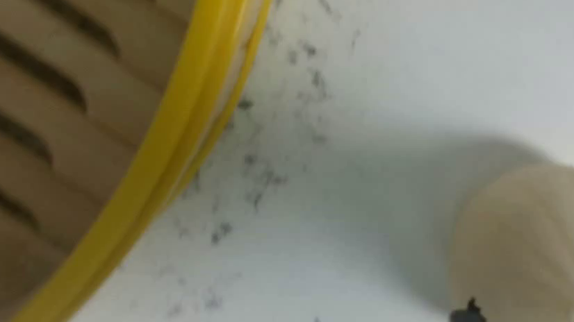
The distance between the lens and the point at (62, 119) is 156 millimeters.
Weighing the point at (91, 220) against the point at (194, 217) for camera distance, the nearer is the point at (91, 220).
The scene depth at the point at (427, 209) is 183 millimeters.
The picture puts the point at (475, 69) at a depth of 178 millimeters.
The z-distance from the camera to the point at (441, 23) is 177 millimeters.
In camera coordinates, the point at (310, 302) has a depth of 188 millimeters.
